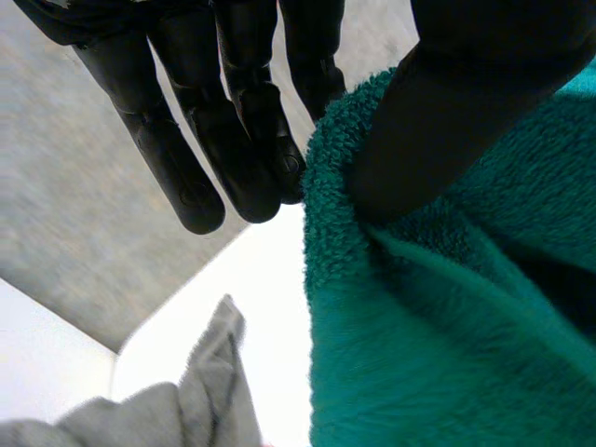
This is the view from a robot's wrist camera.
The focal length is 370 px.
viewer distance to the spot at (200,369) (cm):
36
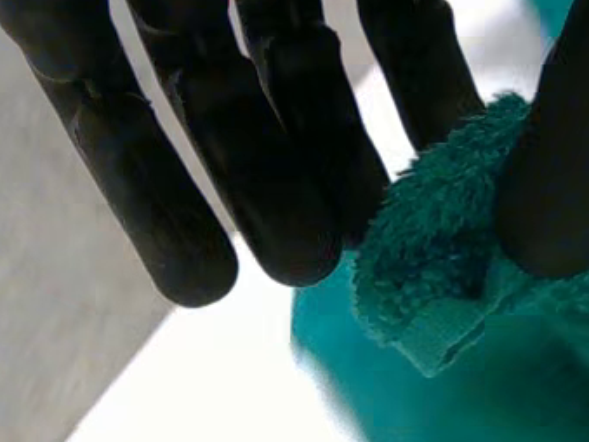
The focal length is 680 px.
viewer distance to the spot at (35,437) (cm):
63
